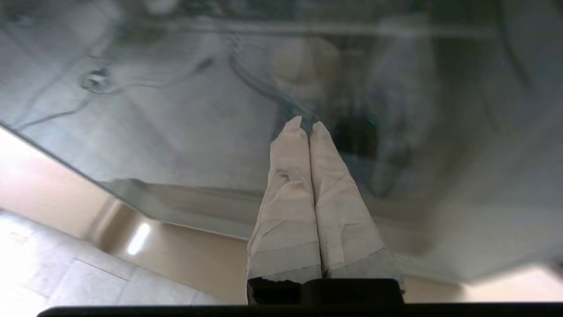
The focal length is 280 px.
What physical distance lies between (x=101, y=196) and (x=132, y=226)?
86 millimetres

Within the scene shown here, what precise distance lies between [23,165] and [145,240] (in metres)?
0.31

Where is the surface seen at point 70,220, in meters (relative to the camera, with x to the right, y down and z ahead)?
(-0.311, 0.091, 0.419)

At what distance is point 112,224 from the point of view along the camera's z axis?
380mm

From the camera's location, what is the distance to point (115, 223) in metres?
0.38

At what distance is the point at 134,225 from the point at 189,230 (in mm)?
83

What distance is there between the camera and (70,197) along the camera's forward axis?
1.451ft

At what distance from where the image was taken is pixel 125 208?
0.40 m

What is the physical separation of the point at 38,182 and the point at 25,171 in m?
0.05

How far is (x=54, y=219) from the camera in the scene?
42.4cm

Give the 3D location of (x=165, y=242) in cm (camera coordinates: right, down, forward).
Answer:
(-15.4, 11.1, 37.8)

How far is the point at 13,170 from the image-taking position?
49.6 cm

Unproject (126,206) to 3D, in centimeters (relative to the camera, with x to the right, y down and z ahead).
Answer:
(-22.4, 6.9, 41.2)

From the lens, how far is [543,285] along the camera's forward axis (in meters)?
0.28

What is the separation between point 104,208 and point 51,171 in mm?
151

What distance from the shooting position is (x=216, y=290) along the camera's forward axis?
335mm

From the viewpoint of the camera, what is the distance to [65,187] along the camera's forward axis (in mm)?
454
